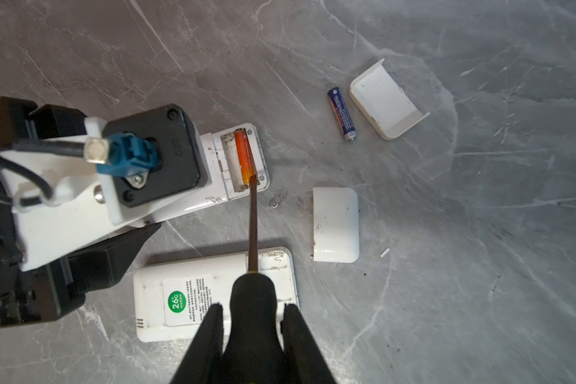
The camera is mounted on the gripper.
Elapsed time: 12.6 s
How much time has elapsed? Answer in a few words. 12.6 seconds
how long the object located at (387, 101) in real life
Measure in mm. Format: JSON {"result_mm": 57}
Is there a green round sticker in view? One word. Yes
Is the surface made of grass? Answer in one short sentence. No, it is a grey marbled surface.
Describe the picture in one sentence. A robot gripper with a dark tool reaches toward white remote-like devices, with loose batteries and white covers on a grey marbled surface.
